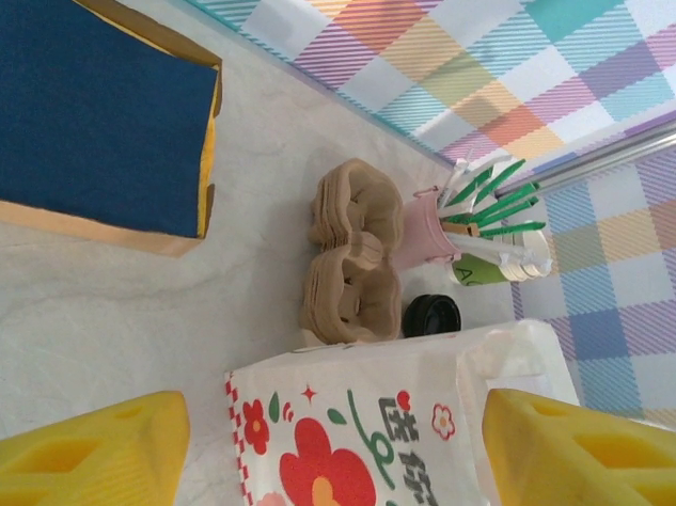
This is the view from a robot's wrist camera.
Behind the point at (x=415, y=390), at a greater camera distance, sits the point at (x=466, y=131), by 0.544 meters.
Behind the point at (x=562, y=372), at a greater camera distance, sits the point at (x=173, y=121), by 0.124 meters.
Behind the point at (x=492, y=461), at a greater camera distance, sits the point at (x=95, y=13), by 0.280 meters.
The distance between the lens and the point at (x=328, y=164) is 0.587 meters.
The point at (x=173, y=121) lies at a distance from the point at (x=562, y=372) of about 0.387 meters.
